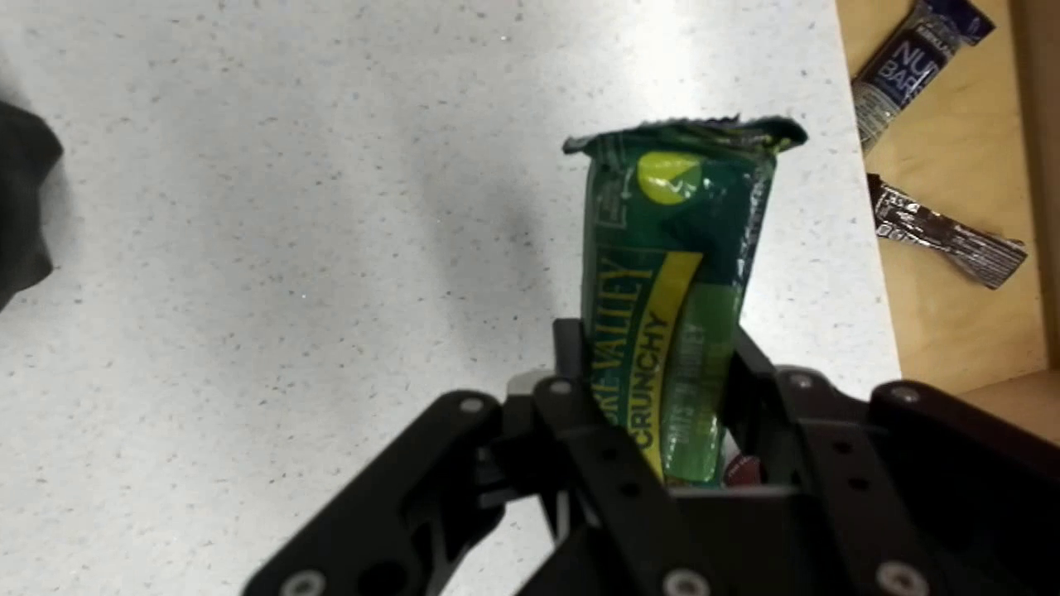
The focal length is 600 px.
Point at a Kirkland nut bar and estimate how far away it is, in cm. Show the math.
Position in the image: (947, 26)
Endpoints: (885, 43), (926, 85)
Apparent size = sqrt((926 - 885)^2 + (85 - 43)^2) = 59 px
Actual size: about 3.6 cm
Distance from the camera = focal length * actual size / apparent size = 600 * 3.6 / 59 = 36.6 cm
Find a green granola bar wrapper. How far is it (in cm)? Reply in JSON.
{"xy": [679, 183], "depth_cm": 12.8}
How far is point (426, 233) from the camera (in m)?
0.26
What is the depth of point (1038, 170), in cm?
40.6
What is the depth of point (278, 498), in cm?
28.5
